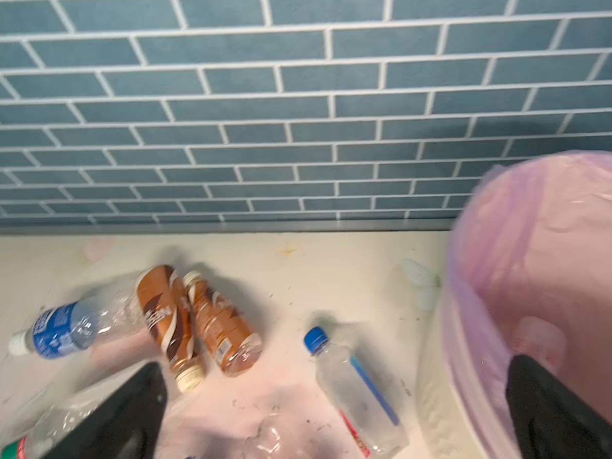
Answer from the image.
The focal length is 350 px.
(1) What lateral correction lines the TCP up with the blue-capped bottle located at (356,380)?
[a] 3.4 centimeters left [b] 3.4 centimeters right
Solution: b
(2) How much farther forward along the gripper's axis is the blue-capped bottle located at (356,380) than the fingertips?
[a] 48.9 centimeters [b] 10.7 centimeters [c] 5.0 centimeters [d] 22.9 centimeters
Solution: d
